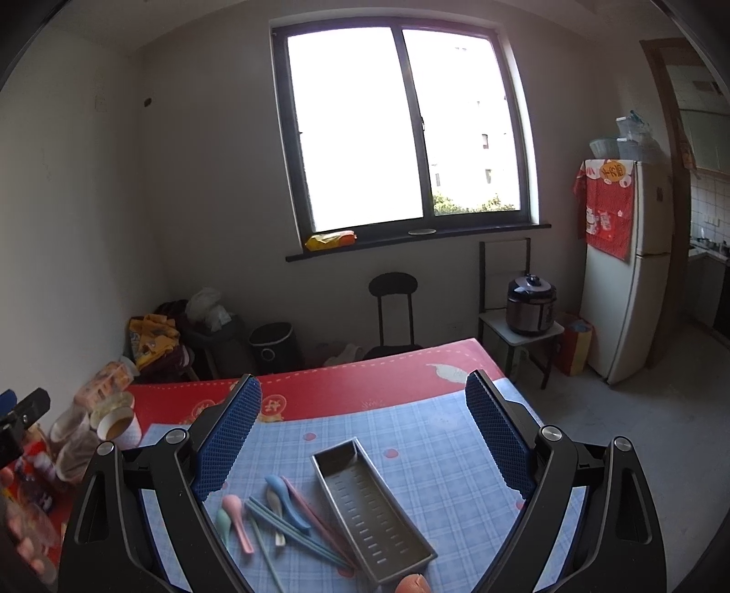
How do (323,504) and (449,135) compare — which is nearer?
(323,504)

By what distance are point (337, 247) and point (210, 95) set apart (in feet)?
3.70

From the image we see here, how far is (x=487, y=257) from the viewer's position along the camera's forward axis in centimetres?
147.3

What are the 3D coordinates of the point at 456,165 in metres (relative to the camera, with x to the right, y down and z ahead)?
(0.556, -0.799, 1.433)

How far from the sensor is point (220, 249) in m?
1.34

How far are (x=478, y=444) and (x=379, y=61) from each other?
1776mm

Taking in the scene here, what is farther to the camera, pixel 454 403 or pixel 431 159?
pixel 431 159

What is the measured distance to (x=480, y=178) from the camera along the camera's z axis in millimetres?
1470

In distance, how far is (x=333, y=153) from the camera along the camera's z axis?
1.36 m

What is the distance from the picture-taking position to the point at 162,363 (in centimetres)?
90.3

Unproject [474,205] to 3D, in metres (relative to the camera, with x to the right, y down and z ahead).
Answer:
(0.685, -0.588, 1.526)

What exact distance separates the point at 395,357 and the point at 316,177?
3.541 feet

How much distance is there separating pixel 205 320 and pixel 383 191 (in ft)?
3.75

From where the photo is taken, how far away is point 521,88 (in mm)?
1122

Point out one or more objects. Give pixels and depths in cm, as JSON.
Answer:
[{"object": "steel tray", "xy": [370, 502], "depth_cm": 39.3}, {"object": "desk", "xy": [447, 438], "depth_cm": 49.7}]

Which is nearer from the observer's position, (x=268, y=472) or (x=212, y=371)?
(x=268, y=472)

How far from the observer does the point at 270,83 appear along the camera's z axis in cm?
106.1

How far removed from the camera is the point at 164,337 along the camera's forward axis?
1009mm
